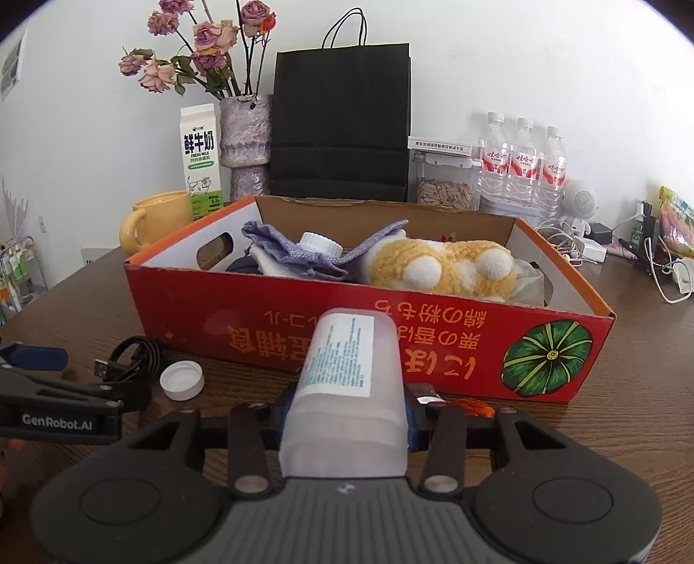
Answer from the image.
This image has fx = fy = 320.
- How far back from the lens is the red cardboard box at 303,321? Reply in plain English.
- The red cardboard box at 303,321 appears at a camera distance of 0.180m.
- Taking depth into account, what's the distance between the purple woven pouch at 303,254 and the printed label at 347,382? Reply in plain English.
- Going straight from the purple woven pouch at 303,254 to the printed label at 347,382 covers 0.119m.
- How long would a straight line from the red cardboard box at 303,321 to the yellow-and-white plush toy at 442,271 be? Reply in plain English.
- The distance separating the red cardboard box at 303,321 and the yellow-and-white plush toy at 442,271 is roughly 0.087m.
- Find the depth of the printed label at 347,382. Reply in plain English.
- The range from the camera to the printed label at 347,382 is 0.100m.
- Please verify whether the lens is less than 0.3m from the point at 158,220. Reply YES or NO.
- NO
